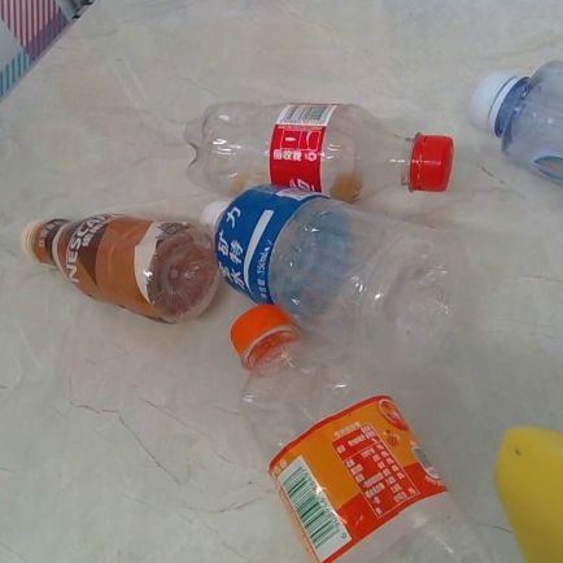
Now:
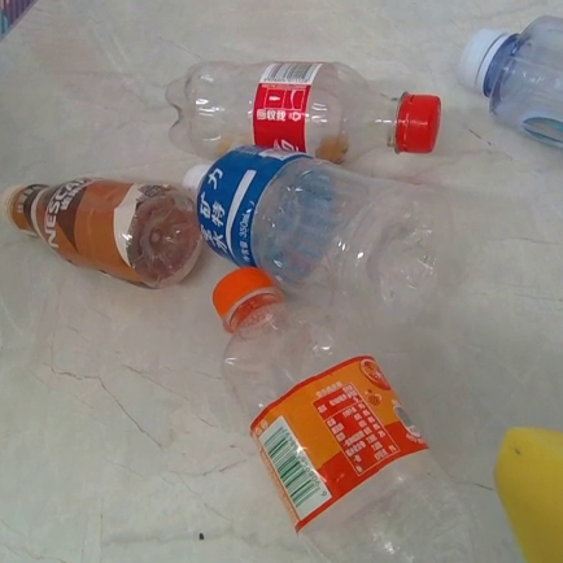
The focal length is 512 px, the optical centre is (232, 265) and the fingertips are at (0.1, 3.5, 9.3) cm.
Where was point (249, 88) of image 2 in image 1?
[266, 129]
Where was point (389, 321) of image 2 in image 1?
[406, 360]
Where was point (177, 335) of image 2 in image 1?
[194, 370]
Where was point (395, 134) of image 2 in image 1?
[408, 173]
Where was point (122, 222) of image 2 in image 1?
[143, 259]
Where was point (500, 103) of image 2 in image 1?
[511, 143]
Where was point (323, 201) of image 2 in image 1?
[340, 242]
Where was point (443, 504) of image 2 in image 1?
[463, 549]
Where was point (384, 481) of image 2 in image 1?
[404, 524]
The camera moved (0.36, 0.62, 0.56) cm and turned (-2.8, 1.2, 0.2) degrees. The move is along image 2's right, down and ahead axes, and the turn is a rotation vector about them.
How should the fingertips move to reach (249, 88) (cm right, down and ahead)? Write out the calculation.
Match in image 1: (266, 129)
Lens distortion: small
Without the rotation = (266, 129) rotated by (2.8, -1.2, -0.2) degrees = (255, 102)
Shift in y = 102 - 88 = 14 px
Pixels from centre = 102 - 265 = -163 px
Depth = (focal length · move down - pixels from centre · move ahead) / shift = (512 · 0.62 - (-163) · 0.56) / 14 = (317.44 - (-91.28)) / 14 = 408.72 / 14 = 29.2 cm
Right of the camera = (x - centre x) · depth / focal length = (249 - 232) · 29.2 / 512 = 1.0 cm
Down from the camera = (y - centre y) · depth / focal length = (88 - 265) · 29.2 / 512 = -10.1 cm
From the fingertips = (right, down, depth) - fingertips = (1.0, -10.1, 29.2) - (0.1, 3.5, 9.3) = (0.9, -13.6, 19.9) cm
If I closed now, would that point be between the fingertips? no
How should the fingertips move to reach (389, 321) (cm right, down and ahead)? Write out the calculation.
Match in image 1: (406, 360)
Lens distortion: small, but the parallax is too slight for a reliable depth
Estimated depth ≈ 24.2 cm
Right of the camera = (x - centre x) · depth / focal length = (389 - 232) · 24.2 / 512 = 7.4 cm
Down from the camera = (y - centre y) · depth / focal length = (321 - 265) · 24.2 / 512 = 2.6 cm
From the fingertips = (right, down, depth) - fingertips = (7.4, 2.6, 24.2) - (0.1, 3.5, 9.3) = (7.3, -0.9, 14.9) cm
If I closed now, would that point be between the fingertips? no
